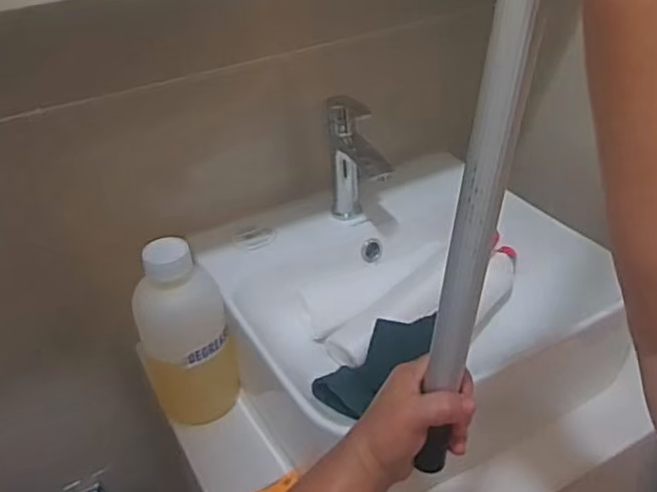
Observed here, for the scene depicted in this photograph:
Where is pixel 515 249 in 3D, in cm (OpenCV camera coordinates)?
(24.4, 0.5, 84.4)

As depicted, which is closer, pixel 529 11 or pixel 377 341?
pixel 529 11

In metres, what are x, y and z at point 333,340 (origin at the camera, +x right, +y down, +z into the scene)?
(0.005, 0.111, 0.759)

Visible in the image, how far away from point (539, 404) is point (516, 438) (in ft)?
0.141

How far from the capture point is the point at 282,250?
2.711 feet

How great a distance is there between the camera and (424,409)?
42.6 centimetres

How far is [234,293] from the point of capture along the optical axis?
0.747m

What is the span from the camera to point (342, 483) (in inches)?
17.10

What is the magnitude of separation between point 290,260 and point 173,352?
19.7 centimetres

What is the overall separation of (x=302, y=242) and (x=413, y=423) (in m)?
0.439

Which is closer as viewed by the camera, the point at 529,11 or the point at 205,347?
the point at 529,11

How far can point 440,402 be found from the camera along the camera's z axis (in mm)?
423

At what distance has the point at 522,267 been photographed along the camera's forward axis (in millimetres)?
843

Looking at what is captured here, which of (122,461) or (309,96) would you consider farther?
(122,461)

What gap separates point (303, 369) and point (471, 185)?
44.1cm

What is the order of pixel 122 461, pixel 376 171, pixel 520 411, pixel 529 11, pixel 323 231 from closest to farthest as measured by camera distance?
pixel 529 11
pixel 520 411
pixel 376 171
pixel 323 231
pixel 122 461

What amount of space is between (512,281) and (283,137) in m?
0.402

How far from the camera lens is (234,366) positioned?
0.787 m

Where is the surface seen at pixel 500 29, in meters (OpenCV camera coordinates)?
(0.085, -0.107, 0.316)

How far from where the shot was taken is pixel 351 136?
31.57 inches

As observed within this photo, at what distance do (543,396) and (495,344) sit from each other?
0.180 meters

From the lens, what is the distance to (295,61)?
91.0 cm

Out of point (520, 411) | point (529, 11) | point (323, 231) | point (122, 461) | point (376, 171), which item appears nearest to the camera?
point (529, 11)
